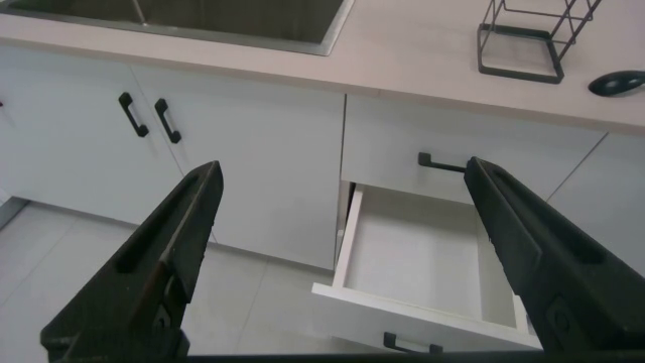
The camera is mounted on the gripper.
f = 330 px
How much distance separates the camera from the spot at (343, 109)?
Approx. 554 mm
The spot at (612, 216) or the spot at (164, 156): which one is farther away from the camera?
The spot at (164, 156)
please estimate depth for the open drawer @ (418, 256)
Approx. 788 mm
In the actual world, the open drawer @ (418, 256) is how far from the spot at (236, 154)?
Approx. 478 mm
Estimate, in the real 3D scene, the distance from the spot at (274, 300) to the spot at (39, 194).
Approx. 866 mm
